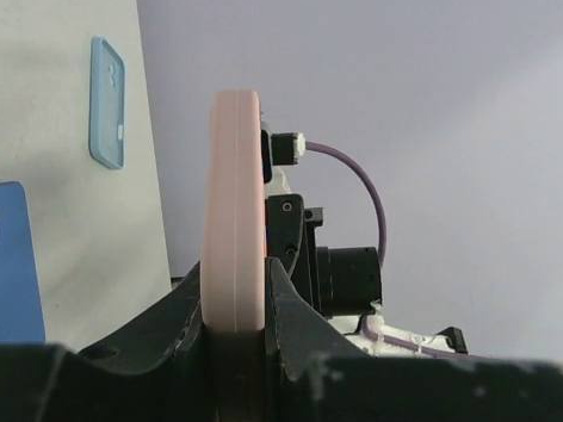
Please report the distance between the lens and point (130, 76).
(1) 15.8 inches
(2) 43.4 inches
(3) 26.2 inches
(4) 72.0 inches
3
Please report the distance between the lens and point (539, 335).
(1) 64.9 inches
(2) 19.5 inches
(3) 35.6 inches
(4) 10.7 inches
3
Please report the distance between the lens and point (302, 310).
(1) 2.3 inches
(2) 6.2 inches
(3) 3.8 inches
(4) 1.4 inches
3
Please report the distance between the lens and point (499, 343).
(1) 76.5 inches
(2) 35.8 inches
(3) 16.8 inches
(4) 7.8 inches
2
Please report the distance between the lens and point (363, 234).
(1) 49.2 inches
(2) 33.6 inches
2
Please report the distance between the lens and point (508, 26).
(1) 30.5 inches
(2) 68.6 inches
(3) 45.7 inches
1
